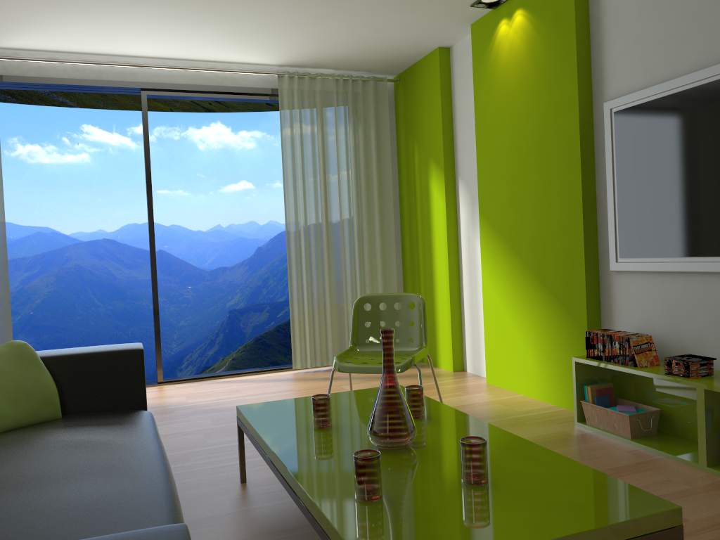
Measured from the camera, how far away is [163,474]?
6.45ft

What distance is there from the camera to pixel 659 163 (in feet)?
10.3

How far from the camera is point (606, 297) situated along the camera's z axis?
11.7ft

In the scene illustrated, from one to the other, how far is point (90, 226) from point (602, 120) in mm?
9232

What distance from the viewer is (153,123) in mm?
10982

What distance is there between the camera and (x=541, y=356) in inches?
157

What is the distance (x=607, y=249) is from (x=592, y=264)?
0.12 m

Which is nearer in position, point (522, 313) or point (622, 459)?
point (622, 459)

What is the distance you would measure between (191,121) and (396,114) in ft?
21.1

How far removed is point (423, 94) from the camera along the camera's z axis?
530cm

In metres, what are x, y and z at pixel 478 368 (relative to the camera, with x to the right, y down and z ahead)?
(0.93, 0.77, 4.91)

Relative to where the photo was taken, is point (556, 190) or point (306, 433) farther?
point (556, 190)

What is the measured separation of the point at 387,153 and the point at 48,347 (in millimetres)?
7445

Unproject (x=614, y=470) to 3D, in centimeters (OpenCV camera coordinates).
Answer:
(112, 88, 274)

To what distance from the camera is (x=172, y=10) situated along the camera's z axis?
4.03 metres

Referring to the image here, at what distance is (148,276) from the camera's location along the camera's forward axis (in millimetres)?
10973

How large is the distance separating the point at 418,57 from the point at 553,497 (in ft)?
14.3

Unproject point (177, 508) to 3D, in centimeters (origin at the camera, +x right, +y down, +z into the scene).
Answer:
(-51, 66, 173)

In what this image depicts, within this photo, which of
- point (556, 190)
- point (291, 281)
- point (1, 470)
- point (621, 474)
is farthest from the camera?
point (291, 281)

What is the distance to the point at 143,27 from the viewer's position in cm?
429

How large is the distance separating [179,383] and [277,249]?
253 inches

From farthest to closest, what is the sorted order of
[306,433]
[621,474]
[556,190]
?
[556,190], [621,474], [306,433]

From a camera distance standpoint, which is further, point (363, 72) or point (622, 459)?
point (363, 72)
